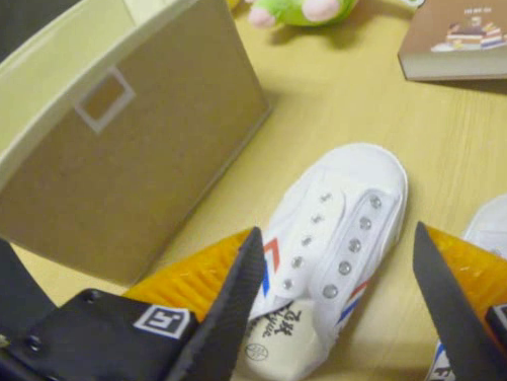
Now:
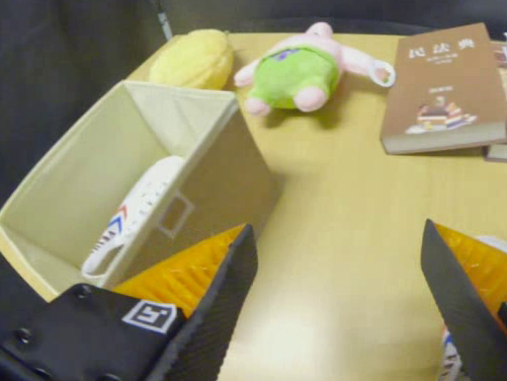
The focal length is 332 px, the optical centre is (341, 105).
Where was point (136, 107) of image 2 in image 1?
[124, 5]
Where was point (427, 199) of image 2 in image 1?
[450, 138]
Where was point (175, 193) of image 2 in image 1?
[109, 68]
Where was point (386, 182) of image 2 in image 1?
[399, 112]
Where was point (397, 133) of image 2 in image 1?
[420, 51]
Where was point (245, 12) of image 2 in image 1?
out of view
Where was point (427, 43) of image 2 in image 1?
out of view
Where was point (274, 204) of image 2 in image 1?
[260, 123]
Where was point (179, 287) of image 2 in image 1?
on the gripper
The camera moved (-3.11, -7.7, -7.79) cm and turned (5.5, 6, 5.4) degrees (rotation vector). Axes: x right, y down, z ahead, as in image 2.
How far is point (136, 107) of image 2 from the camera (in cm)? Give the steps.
Same point in image 1: (124, 5)
Lens distortion: too large to triangulate
Depth by eye ~ 38.2 cm
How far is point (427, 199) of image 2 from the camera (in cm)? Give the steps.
Same point in image 1: (450, 138)
Lens distortion: too large to triangulate
Depth by eye ~ 38.5 cm
